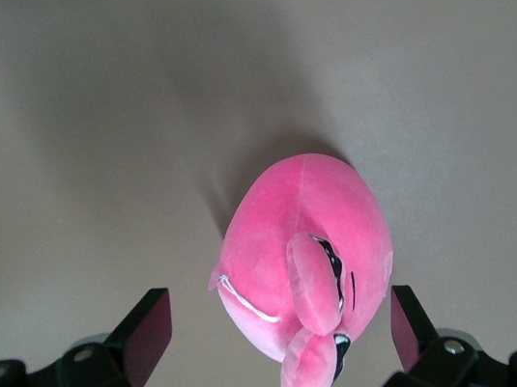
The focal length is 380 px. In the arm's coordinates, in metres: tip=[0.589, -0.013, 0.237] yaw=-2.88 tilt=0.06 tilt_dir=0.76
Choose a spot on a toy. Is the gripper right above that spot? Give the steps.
Toy: pixel (303, 252)
Where the gripper would land: (297, 215)
Error right in the picture ≈ 0.007 m
Error up in the picture ≈ -0.009 m
Picture right, in the arm's axes = (cos(yaw), sin(yaw)) = (cos(-2.88), sin(-2.88)) = (-0.966, -0.259)
Picture up, in the arm's axes = (-sin(yaw), cos(yaw)) = (0.259, -0.966)
Move = error right × picture right + error up × picture up = 0.007 × (-0.966, -0.259) + (-0.009) × (0.259, -0.966) = (-0.009, 0.007) m
Target = tip + move = (0.589, -0.013) + (-0.009, 0.007) = (0.580, -0.006) m
Distance to move = √((-0.009)² + 0.007²) = 0.011 m
Lined up (within 0.02 m)? 0.011 < 0.02, so yes
